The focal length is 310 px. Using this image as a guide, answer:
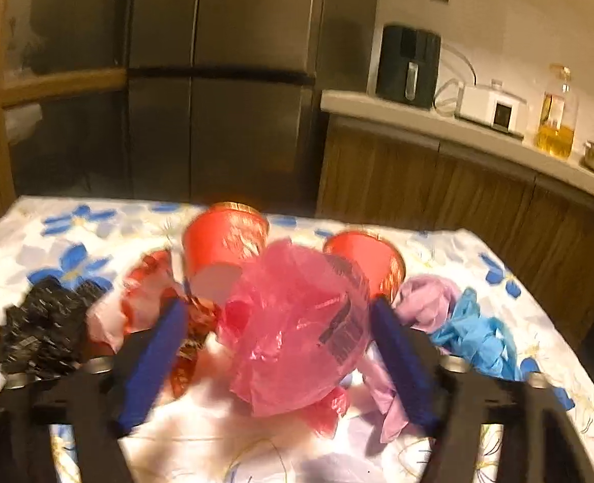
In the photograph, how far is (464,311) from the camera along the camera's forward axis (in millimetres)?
233

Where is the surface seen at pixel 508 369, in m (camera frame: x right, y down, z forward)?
(0.159, 0.097, 0.182)

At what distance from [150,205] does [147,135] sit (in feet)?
2.367

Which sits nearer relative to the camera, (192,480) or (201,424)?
(192,480)

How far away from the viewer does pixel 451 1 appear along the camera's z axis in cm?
90.6

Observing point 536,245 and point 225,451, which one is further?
point 536,245

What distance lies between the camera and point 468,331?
0.682 ft

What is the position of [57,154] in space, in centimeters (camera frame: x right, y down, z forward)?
(-84.9, -29.8, 84.7)

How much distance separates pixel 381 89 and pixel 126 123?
37.61 inches

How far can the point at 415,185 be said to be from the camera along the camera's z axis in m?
0.807

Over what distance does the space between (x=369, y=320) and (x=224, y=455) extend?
0.114m

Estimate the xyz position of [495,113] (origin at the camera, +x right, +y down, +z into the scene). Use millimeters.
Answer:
(645, -395, 799)

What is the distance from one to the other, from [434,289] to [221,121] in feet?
2.480

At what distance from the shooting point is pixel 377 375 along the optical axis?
0.551 feet

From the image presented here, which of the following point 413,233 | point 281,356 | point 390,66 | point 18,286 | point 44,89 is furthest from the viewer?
point 390,66

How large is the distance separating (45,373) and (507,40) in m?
1.554

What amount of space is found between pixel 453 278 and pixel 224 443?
332mm

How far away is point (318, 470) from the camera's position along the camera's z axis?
0.468 feet

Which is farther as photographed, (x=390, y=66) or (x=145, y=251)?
(x=390, y=66)

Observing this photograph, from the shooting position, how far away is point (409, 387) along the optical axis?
76mm

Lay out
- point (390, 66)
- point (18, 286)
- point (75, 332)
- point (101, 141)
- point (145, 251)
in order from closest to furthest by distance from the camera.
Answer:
point (75, 332)
point (18, 286)
point (145, 251)
point (390, 66)
point (101, 141)

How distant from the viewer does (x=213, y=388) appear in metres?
0.182

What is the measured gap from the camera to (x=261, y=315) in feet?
0.405
